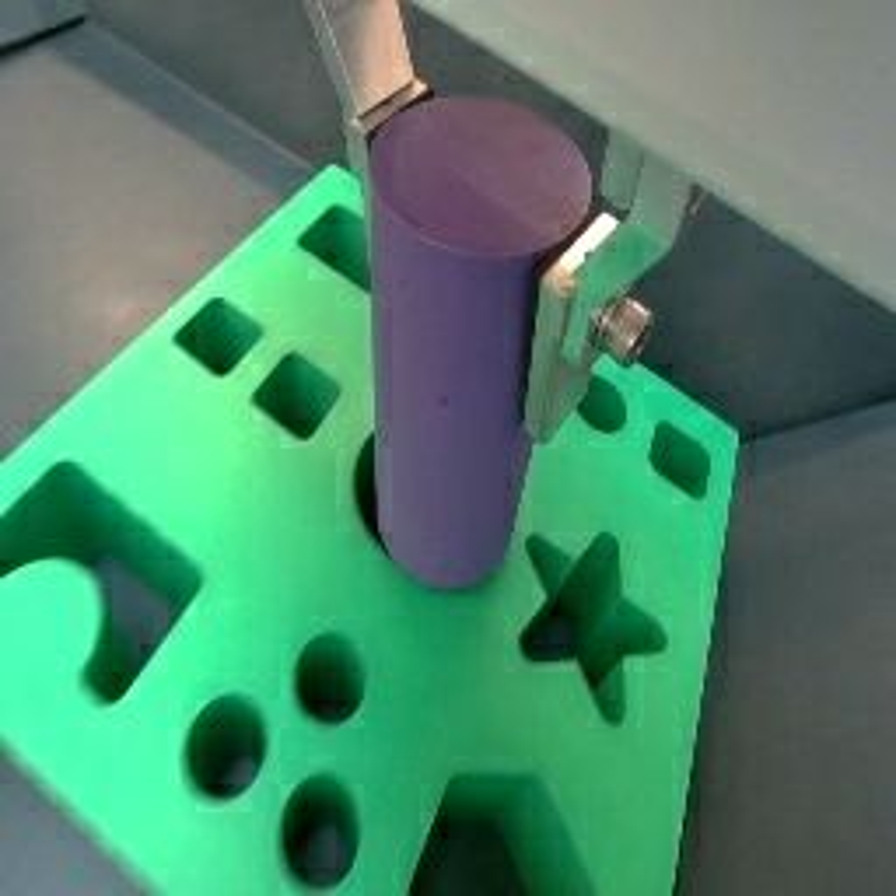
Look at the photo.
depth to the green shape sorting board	163 millimetres
